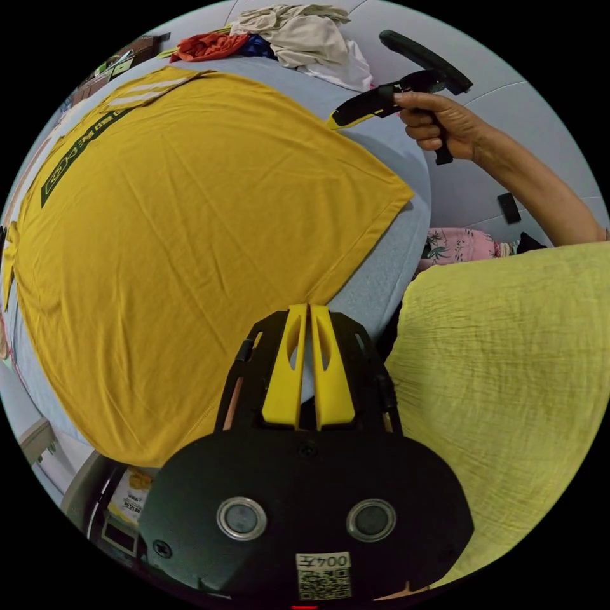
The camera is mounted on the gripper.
sensor-to-point at 284,189 distance (inches)	8.2
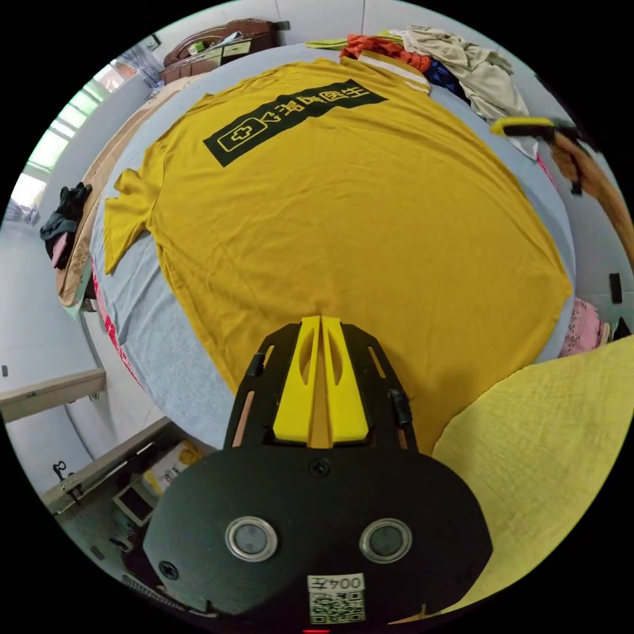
sensor-to-point at 239,266 distance (inches)	8.7
